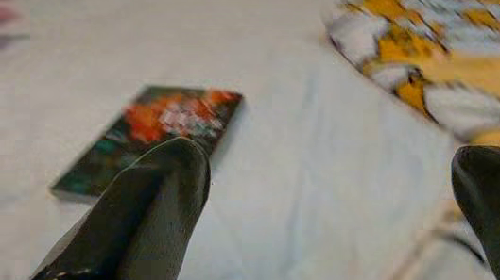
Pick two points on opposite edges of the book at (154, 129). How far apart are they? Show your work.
Physical size ≈ 19.7 cm
Edge pixels: (76, 161), (241, 96)
Size in the image = sqrt((241 - 76)^2 + (161 - 96)^2) = 177 px
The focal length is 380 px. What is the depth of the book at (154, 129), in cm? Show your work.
Distance from the camera = focal length * physical size / size in the image = 380 * 19.7 / 177 = 42.3 cm
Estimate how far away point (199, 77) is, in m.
0.572
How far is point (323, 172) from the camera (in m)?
0.394
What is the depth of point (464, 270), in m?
0.285
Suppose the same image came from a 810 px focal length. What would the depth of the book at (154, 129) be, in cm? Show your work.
Distance from the camera = focal length * physical size / size in the image = 810 * 19.7 / 177 = 90.2 cm
